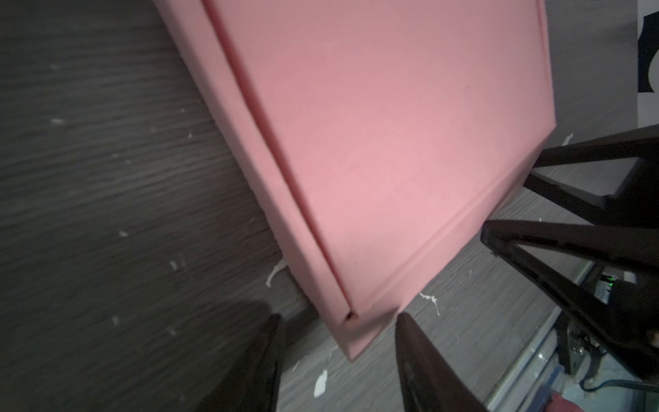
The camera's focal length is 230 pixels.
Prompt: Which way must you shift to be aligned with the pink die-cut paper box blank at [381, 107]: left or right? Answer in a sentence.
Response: The lateral correction needed for the pink die-cut paper box blank at [381, 107] is to the right.

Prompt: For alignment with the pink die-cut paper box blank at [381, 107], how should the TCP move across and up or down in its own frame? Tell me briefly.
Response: Shift 0.6 in to the right and 3.1 in up.

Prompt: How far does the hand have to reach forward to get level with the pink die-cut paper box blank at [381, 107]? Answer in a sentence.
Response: The approach depth from the fingertips to the pink die-cut paper box blank at [381, 107] is about 0.5 in.

